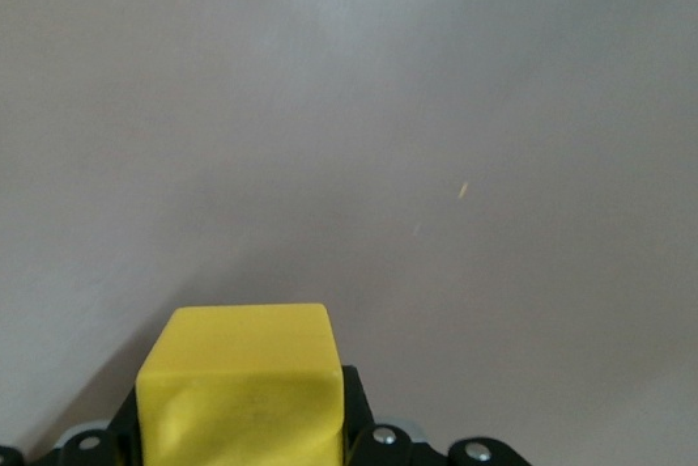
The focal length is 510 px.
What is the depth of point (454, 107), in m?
0.36
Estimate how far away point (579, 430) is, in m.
0.40
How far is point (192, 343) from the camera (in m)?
0.13
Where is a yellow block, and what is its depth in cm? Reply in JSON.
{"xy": [241, 384], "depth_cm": 11.7}
